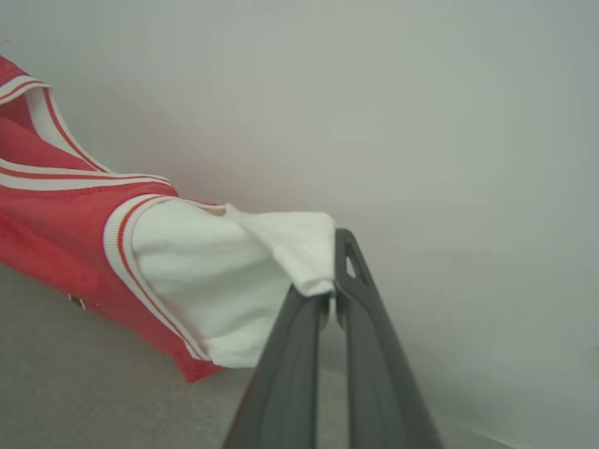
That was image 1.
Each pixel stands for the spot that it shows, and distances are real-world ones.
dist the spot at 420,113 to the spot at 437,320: 26.3 cm
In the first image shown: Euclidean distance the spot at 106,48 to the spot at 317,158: 26.2 cm
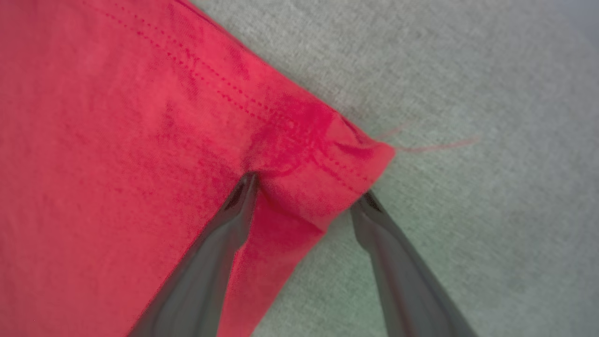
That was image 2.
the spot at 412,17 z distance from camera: 8.3 cm
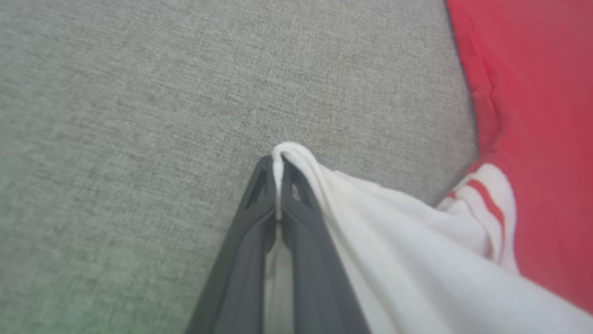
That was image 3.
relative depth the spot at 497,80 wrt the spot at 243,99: 3.6 cm
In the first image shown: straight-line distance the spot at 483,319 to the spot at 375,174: 23.0 cm
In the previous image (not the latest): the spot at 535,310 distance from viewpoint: 9.9 cm
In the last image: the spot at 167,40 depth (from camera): 11.2 cm
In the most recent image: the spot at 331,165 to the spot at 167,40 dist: 8.3 cm
